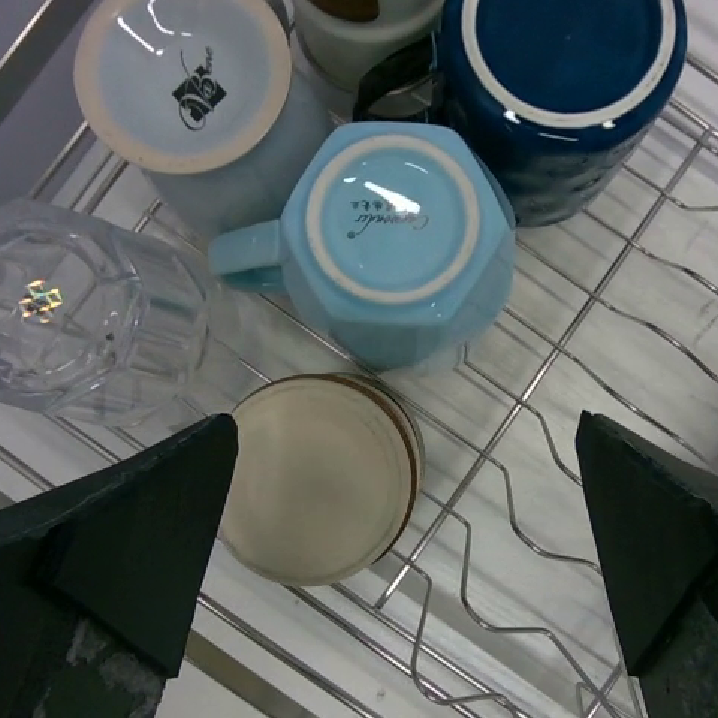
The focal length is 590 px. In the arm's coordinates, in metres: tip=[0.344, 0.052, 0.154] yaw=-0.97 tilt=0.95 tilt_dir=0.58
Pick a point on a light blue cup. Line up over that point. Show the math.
Light blue cup: pixel (388, 247)
Going straight down, the gripper lands at: (401, 453)
Gap right in the picture: about -0.004 m
Gap up in the picture: about 0.057 m
Picture right, in the arm's axes = (cos(yaw), sin(yaw)) = (cos(-0.97), sin(-0.97)) = (0.565, -0.825)
Picture up, in the arm's axes = (-sin(yaw), cos(yaw)) = (0.825, 0.565)
Move = gap right * picture right + gap up * picture up = -0.004 * (0.565, -0.825) + 0.057 * (0.825, 0.565) = (0.045, 0.036) m
Target = tip + move = (0.344, 0.052) + (0.045, 0.036) = (0.389, 0.088) m
Distance to move = sqrt(0.045^2 + 0.036^2) = 0.058 m
Lined up already (within 0.02 m)? 0.058 >= 0.02, so no
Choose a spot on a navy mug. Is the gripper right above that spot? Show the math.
Navy mug: pixel (554, 86)
Going straight down, the gripper lands at: (401, 453)
Gap right in the picture: about 0.049 m
Gap up in the picture: about 0.119 m
Picture right, in the arm's axes = (cos(yaw), sin(yaw)) = (cos(-0.97), sin(-0.97)) = (0.565, -0.825)
Picture up, in the arm's axes = (-sin(yaw), cos(yaw)) = (0.825, 0.565)
Move = gap right * picture right + gap up * picture up = 0.049 * (0.565, -0.825) + 0.119 * (0.825, 0.565) = (0.126, 0.027) m
Target = tip + move = (0.344, 0.052) + (0.126, 0.027) = (0.470, 0.079) m
Distance to move = sqrt(0.126^2 + 0.027^2) = 0.129 m
Lined up (within 0.02 m)? 0.129 >= 0.02, so no
